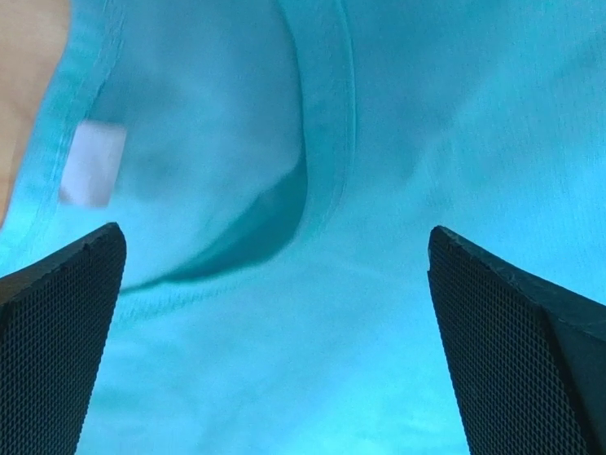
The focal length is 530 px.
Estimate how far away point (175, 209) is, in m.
0.169
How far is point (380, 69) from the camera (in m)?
0.140
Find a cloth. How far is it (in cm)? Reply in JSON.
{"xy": [391, 52], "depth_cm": 13.8}
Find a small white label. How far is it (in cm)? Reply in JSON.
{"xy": [98, 143], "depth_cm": 15.2}
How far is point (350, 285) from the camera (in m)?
0.194
